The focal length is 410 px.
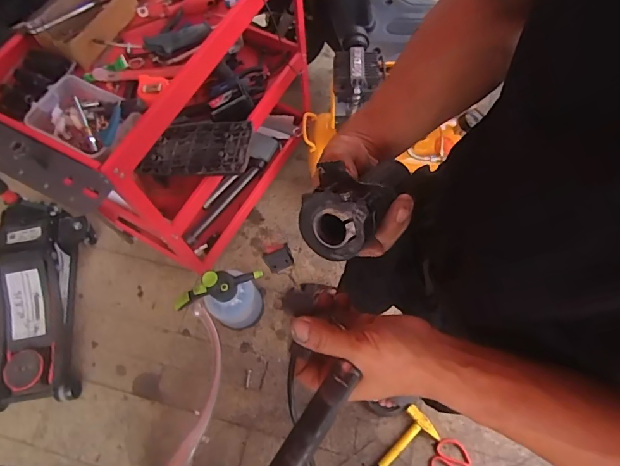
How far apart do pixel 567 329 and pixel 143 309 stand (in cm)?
124.3

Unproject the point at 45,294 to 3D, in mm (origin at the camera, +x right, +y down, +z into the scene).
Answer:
(-783, 182, 1220)

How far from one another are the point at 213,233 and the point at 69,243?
44.7cm

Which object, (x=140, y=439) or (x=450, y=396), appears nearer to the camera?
(x=450, y=396)

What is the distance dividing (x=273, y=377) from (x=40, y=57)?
3.170 feet

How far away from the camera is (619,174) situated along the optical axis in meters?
0.192

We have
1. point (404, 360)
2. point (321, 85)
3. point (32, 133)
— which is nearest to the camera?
point (404, 360)

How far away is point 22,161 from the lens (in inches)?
27.80

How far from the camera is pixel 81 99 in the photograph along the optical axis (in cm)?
76.3

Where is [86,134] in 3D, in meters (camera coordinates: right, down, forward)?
(-0.400, -0.176, 0.739)

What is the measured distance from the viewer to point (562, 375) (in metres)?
0.294

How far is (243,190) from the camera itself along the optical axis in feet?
4.334

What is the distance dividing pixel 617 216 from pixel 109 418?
51.36 inches

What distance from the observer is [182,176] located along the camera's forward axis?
3.221 feet

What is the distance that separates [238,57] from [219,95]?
202 mm

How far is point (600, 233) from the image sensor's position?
0.213 metres

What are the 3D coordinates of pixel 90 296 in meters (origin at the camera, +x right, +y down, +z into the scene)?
(-0.680, 0.197, 1.280)

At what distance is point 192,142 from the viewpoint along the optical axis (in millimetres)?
1012

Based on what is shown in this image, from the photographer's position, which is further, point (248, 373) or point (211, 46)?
point (248, 373)

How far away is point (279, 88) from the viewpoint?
1068mm

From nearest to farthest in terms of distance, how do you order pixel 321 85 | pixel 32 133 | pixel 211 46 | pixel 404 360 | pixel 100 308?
pixel 404 360, pixel 32 133, pixel 211 46, pixel 100 308, pixel 321 85

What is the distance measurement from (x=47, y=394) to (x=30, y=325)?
204 millimetres
